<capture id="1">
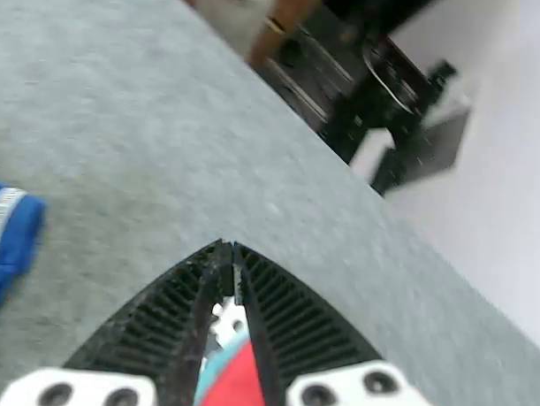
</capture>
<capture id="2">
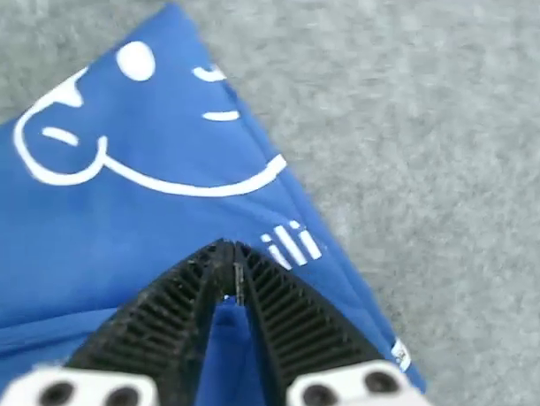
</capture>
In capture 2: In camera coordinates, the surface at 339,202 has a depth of 16.8cm.
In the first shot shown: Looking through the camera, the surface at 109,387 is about 7.2cm away.
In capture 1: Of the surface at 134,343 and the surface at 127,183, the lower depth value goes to the surface at 134,343.
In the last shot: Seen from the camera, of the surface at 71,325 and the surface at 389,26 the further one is the surface at 389,26.
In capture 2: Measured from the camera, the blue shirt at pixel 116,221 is 14.7cm away.
